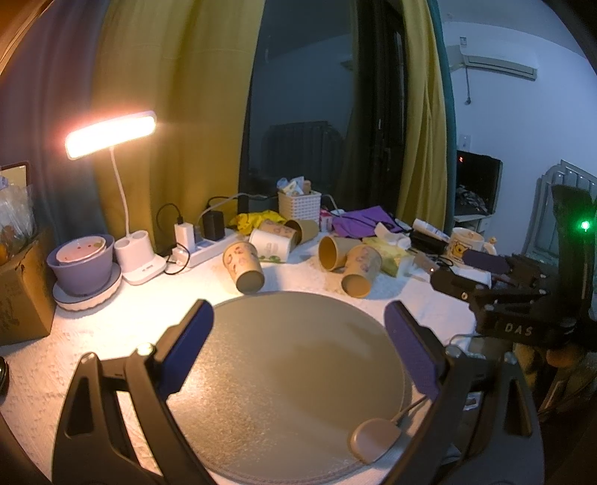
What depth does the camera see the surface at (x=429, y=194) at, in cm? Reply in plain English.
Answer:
The z-distance from the camera to the surface at (x=429, y=194) is 104.8 cm.
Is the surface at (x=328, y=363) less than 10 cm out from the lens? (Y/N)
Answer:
N
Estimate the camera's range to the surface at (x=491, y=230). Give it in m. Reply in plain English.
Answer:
From where the picture was taken, the surface at (x=491, y=230) is about 1.418 m away.
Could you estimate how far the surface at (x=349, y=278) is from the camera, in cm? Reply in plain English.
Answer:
The estimated depth of the surface at (x=349, y=278) from the camera is 38.2 cm.
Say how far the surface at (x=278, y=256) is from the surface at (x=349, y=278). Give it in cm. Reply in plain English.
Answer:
The surface at (x=349, y=278) lies at a distance from the surface at (x=278, y=256) of about 16.9 cm.
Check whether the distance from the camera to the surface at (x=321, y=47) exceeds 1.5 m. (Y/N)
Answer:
N
